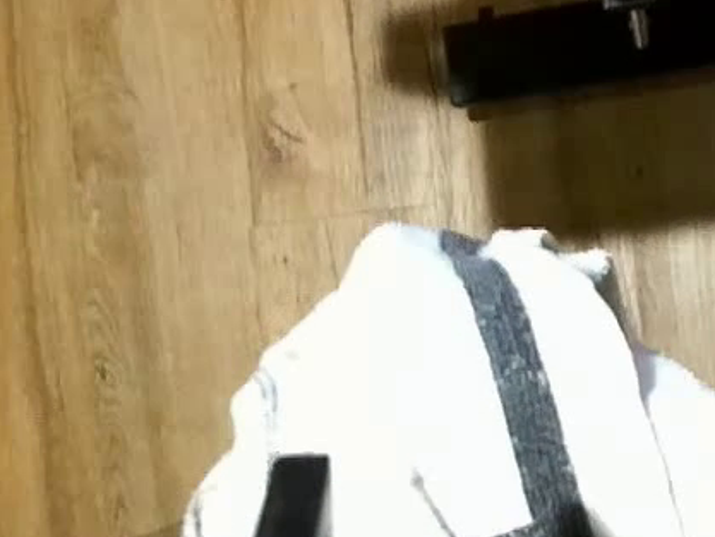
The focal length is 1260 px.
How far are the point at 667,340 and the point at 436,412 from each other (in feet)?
2.892

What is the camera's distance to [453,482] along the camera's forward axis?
274 mm

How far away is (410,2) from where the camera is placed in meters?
1.199

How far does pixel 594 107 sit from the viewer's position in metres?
1.148

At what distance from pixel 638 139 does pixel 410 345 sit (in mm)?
888

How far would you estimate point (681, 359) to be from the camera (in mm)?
1116

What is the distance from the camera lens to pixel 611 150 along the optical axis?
1.142 meters

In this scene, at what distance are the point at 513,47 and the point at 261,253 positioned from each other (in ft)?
1.046

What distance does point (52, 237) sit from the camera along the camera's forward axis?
50.88 inches

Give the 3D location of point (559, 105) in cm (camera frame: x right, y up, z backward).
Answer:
(18.6, 14.8, -115.4)

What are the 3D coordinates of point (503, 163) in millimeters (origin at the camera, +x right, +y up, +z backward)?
(136, 96, -1170)

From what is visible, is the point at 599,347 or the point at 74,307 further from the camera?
the point at 74,307

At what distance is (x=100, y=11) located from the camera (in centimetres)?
128.7

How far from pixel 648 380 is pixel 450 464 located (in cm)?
5.4

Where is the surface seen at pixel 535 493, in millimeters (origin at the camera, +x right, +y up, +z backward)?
(40, -50, -274)

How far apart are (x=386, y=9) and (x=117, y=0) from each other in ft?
0.905

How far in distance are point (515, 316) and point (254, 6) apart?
0.996 metres

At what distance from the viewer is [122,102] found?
4.189ft

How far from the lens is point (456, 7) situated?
1.187 m
